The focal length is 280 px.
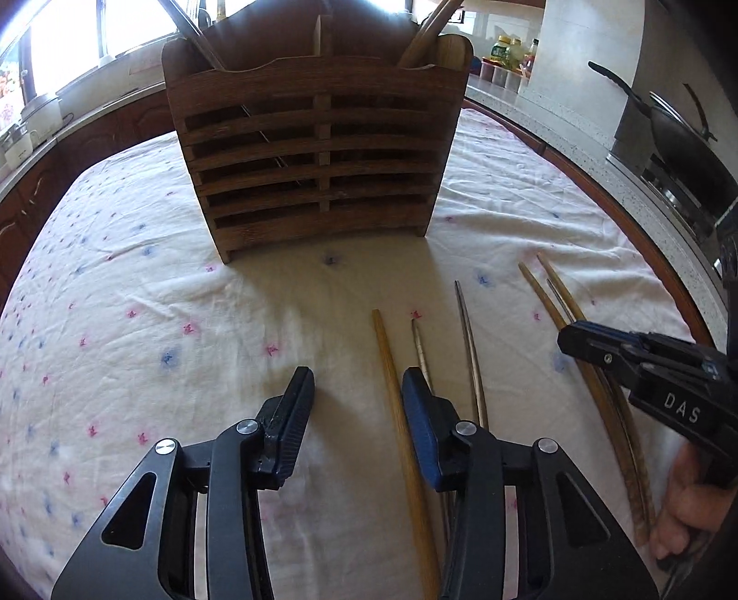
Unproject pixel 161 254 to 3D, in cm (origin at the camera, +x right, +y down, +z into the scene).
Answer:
(-13.9, -3.5, 16.8)

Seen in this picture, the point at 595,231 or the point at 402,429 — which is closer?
the point at 402,429

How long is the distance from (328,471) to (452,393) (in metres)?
0.068

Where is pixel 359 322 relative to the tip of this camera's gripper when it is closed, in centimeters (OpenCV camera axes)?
(0.2, -2.5, 1.6)

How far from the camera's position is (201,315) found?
142 millimetres

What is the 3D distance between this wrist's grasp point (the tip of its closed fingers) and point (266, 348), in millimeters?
45

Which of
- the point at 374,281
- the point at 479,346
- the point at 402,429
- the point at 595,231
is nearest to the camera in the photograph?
the point at 402,429

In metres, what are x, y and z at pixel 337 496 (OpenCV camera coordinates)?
(-0.007, 0.078, 0.096)

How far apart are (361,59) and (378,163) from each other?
60mm

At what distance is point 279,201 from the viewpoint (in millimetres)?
145

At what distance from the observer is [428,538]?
8.4cm

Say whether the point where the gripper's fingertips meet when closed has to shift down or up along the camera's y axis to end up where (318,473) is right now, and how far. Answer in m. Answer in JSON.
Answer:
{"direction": "down", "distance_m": 0.035}

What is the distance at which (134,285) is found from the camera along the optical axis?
0.150 meters

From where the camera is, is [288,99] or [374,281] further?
[374,281]

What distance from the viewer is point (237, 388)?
0.394 feet

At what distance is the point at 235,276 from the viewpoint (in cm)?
15.9

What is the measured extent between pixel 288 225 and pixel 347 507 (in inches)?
5.86

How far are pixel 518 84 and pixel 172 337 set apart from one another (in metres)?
1.098

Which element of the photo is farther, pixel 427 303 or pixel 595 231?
pixel 595 231

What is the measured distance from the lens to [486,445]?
68mm

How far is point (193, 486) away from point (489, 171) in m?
0.358

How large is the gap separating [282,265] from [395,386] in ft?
0.315

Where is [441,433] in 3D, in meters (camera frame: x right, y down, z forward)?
(0.026, 0.039, 0.076)

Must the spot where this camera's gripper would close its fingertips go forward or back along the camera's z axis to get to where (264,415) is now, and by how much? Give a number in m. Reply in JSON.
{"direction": "back", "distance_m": 0.045}

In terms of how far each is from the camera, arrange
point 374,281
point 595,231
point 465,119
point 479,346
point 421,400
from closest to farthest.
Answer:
point 421,400
point 479,346
point 374,281
point 595,231
point 465,119

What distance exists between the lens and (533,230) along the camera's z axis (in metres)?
0.212

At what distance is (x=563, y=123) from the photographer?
1.471 ft
